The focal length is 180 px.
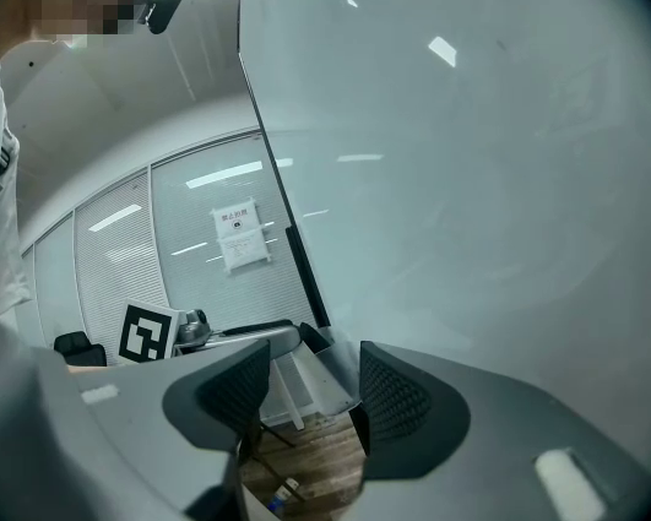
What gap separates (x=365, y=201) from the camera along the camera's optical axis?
112 mm

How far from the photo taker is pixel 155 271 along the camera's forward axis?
105.7 centimetres

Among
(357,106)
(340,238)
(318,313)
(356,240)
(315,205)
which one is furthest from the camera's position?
(318,313)

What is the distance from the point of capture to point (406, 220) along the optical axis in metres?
0.087

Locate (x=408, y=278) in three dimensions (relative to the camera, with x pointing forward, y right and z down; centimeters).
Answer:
(9.9, 4.7, 1.0)

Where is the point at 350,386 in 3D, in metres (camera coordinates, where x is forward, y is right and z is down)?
(0.200, 0.031, 0.153)

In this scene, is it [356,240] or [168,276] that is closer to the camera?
[356,240]

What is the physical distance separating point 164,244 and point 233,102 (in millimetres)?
1411

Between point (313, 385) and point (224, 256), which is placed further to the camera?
point (224, 256)

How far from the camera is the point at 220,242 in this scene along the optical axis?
1184mm

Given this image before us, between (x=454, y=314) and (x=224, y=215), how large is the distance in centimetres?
141.9

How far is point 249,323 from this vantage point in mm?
1185

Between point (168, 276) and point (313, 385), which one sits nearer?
point (313, 385)

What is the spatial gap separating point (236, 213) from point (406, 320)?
1.363 m

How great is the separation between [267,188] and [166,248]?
89.3cm

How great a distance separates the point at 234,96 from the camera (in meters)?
1.282

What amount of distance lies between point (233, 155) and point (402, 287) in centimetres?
163.7

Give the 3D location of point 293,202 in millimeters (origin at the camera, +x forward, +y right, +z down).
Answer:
(257, -46, -83)

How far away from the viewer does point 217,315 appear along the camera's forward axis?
3.751ft

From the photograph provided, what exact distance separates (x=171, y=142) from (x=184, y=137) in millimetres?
133

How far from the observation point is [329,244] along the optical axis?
190 mm

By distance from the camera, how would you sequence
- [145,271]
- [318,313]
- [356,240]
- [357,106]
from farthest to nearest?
[145,271], [318,313], [356,240], [357,106]

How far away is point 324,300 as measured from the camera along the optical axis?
27.3 centimetres
